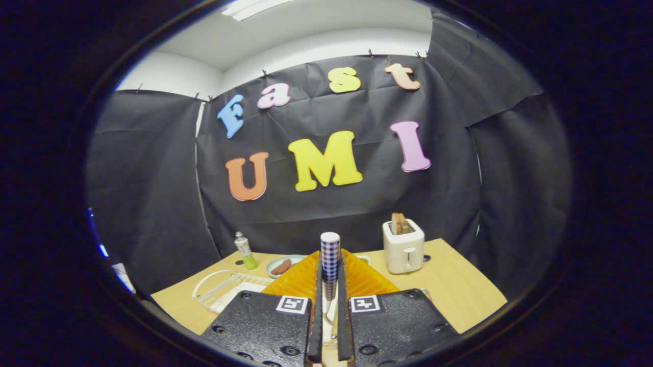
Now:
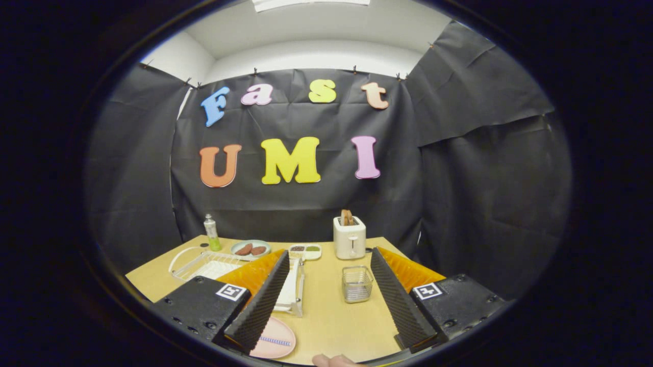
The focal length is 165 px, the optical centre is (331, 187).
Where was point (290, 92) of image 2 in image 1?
[308, 86]
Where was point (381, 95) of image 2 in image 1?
[409, 75]
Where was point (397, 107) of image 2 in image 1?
[430, 86]
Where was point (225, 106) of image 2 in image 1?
[243, 114]
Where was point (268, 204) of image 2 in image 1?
[308, 213]
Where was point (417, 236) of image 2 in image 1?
[474, 231]
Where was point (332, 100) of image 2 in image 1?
[358, 87]
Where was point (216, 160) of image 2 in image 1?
[243, 171]
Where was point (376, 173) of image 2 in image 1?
[426, 163]
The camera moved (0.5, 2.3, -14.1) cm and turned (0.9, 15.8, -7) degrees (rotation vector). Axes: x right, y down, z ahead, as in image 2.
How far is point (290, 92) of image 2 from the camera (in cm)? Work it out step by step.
Match in image 1: (308, 86)
Lens distortion: too large to triangulate
Depth by eye ~ 92.3 cm
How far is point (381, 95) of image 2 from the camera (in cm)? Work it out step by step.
Match in image 1: (409, 75)
Lens distortion: too large to triangulate
Depth by eye ~ 100.4 cm
